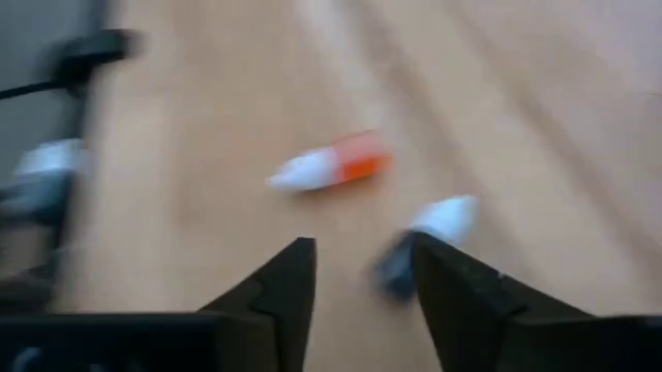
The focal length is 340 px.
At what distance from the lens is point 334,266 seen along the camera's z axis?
0.449 feet

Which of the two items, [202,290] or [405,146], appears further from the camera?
[405,146]

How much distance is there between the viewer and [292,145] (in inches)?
6.74

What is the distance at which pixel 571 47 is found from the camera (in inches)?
7.39

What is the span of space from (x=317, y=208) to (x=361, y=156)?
0.031 meters

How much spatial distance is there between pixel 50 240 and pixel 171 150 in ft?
0.222

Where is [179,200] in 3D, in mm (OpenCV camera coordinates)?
(-74, 6, 161)

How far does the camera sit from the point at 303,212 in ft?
0.495

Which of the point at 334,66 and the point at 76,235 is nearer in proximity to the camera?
the point at 76,235

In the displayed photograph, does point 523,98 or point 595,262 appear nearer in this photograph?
point 595,262

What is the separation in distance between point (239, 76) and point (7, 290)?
14.9 cm

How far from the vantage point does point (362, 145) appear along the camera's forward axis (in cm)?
15.5

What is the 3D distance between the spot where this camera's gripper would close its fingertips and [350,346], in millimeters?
41

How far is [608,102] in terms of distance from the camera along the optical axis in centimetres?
16.5

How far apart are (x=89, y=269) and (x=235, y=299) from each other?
0.405 feet

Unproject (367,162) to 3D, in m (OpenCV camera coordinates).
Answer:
(0.015, -0.011, 0.149)

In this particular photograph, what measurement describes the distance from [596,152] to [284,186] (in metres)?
0.142

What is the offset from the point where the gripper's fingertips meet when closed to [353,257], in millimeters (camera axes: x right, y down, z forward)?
(-2, 10, 29)

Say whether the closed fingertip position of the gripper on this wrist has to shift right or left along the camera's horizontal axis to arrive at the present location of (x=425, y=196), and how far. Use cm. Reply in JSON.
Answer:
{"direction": "right", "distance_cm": 3.1}

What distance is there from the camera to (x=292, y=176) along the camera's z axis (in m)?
0.144

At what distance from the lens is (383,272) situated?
0.123 metres

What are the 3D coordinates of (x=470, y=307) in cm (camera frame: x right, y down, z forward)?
(2.8, 2.5, 6.8)

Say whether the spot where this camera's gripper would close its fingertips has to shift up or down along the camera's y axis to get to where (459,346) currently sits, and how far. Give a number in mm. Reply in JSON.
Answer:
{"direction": "down", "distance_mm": 17}

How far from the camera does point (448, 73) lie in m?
0.186

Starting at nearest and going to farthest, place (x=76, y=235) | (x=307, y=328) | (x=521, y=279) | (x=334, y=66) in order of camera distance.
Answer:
(x=307, y=328)
(x=521, y=279)
(x=76, y=235)
(x=334, y=66)

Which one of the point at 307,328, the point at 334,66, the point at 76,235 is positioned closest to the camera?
the point at 307,328

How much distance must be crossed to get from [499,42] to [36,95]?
0.953 ft
